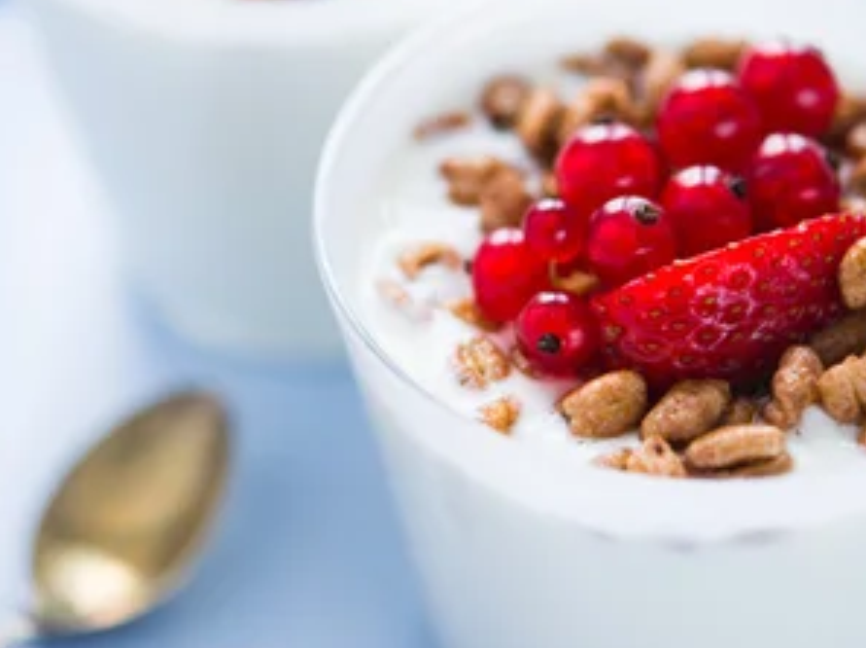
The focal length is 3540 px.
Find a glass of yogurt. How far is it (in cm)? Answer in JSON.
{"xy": [228, 51], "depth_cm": 41.0}
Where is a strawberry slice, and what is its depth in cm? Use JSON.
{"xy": [730, 305], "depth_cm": 35.4}
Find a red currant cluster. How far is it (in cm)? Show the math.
Position in the image: (663, 197)
Endpoints: (488, 316), (835, 80)
Size in pixels = sqrt((835 - 488)^2 + (316 - 80)^2) = 420 px
Real size ≈ 4.4 cm
Distance from the camera = focal length * real size / size in pixels = 3540 * 4.4 / 420 = 37.1 cm
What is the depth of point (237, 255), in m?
0.436
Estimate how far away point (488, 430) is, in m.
0.347
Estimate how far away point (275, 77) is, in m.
0.413
